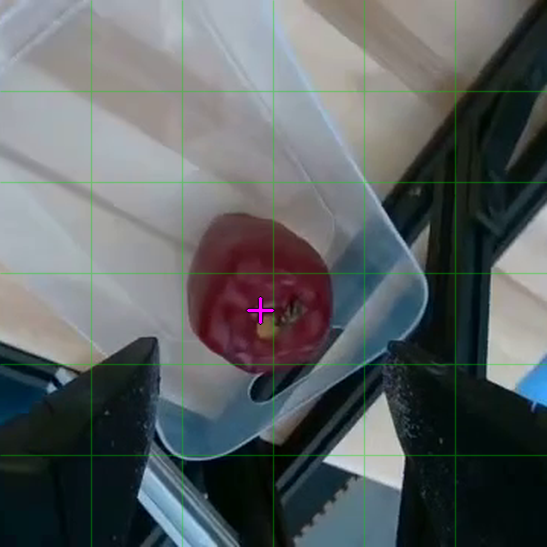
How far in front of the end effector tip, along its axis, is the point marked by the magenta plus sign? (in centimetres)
The point marked by the magenta plus sign is 8.1 cm ahead.
